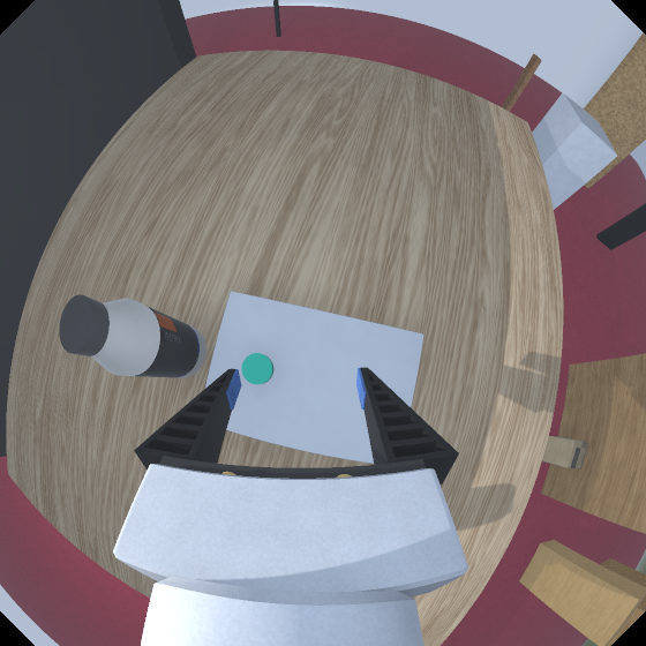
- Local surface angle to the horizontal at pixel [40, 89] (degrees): 90
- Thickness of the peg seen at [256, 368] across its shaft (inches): 1
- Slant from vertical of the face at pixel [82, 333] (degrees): 89
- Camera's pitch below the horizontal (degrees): 79
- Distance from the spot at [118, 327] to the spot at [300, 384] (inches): 5
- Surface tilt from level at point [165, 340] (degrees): 90
